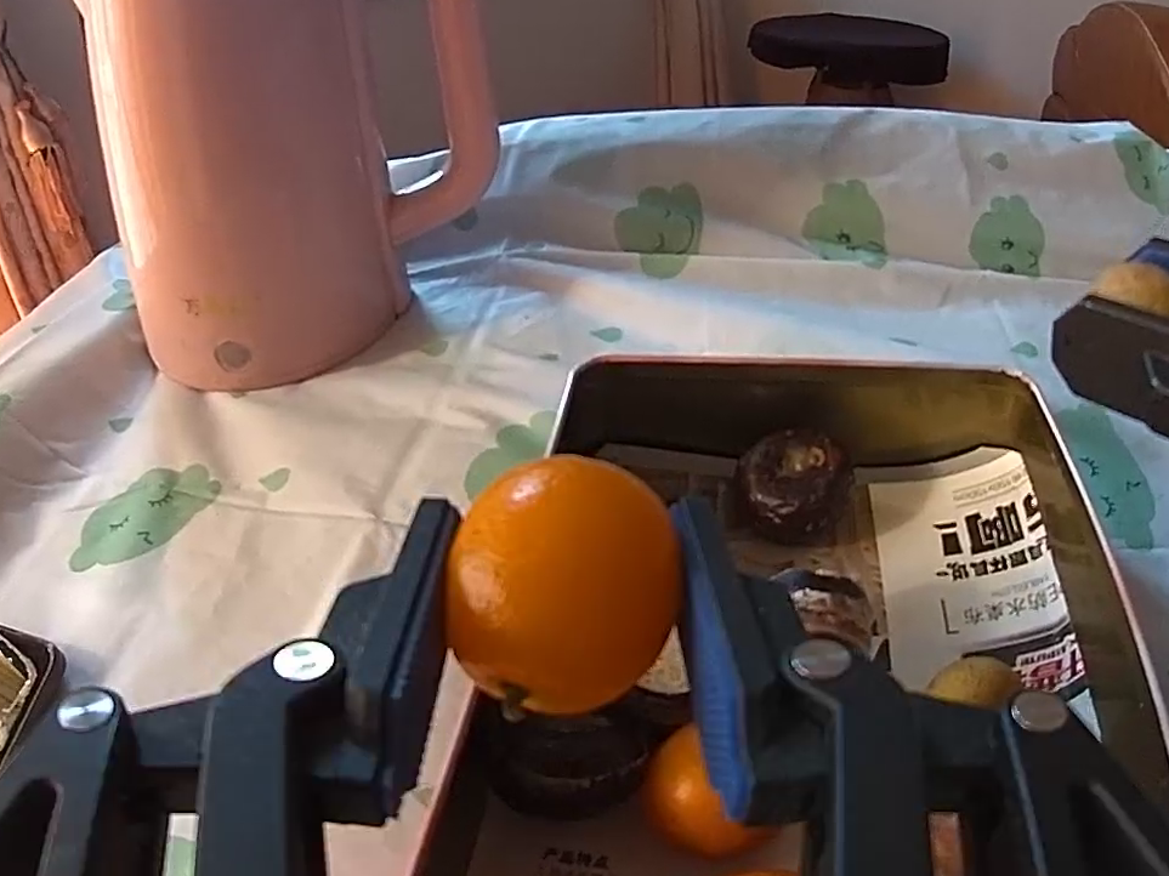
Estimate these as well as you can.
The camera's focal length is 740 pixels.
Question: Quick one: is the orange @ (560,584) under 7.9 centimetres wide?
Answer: yes

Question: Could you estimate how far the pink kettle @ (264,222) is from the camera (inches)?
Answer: 11.5 inches

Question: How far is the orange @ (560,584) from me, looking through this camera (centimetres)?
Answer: 9.3 centimetres

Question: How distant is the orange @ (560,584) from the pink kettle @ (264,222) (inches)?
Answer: 9.7 inches

